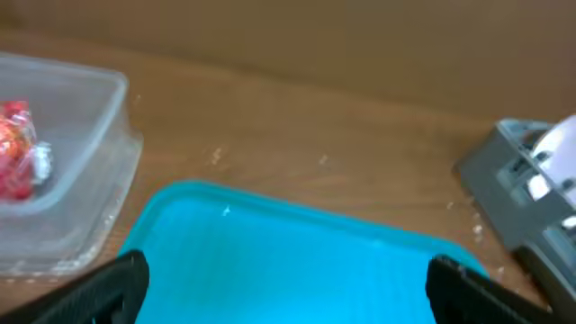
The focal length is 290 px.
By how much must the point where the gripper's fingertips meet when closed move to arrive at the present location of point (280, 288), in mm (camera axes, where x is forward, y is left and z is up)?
(205, 8, -96)

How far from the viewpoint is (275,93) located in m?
0.561

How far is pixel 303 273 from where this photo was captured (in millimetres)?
318

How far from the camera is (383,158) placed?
19.39 inches

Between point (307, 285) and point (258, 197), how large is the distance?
0.119 metres

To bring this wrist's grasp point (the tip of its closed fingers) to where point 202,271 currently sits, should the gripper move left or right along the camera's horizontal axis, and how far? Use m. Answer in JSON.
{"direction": "left", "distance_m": 0.086}

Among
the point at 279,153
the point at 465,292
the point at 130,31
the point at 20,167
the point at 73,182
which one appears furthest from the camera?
the point at 130,31

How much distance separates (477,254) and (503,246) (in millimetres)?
56

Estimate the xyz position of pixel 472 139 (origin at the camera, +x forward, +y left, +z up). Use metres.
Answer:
(0.603, -0.383, 0.050)

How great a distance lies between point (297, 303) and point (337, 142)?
0.279m

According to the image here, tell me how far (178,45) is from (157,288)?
1.427ft

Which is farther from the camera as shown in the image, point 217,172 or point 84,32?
point 84,32

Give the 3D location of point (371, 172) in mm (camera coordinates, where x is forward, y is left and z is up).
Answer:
(463, -130, -15)

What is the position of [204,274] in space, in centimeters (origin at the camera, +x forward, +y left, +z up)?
(29.4, 8.5, -11.3)

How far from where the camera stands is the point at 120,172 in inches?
13.97

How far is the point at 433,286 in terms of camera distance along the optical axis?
9.2cm

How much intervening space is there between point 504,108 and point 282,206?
0.595 m

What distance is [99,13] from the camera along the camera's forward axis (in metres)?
0.497

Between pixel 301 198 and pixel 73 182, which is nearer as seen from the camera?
pixel 73 182

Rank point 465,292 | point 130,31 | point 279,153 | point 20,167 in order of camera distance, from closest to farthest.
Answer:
point 465,292, point 20,167, point 279,153, point 130,31

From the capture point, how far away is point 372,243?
14.30 inches

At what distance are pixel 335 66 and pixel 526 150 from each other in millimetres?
342

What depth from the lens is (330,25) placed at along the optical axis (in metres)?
0.516

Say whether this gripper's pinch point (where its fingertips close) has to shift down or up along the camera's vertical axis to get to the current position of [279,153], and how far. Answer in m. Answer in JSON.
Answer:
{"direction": "up", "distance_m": 0.048}

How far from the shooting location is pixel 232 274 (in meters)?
0.300

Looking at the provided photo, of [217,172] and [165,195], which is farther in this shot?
[217,172]

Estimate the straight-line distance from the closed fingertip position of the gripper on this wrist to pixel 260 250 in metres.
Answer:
0.240
